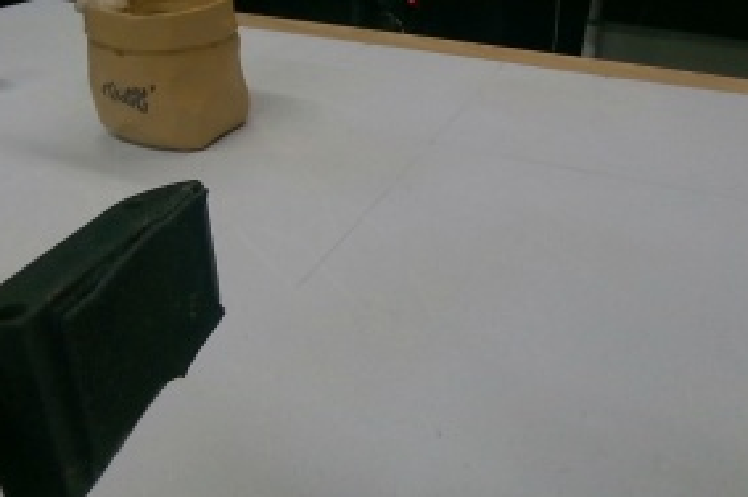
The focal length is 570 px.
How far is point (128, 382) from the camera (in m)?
0.07
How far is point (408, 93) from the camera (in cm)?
39.0
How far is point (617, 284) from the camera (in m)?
0.23
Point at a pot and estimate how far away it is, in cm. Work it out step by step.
Location: (167, 67)
Edges: (89, 64), (233, 19)
Apparent size = √((233 - 89)² + (64 - 19)²) = 151 px
Physical size ≈ 7.9 cm
Distance = focal length · physical size / apparent size = 570 · 7.9 / 151 = 29.8 cm
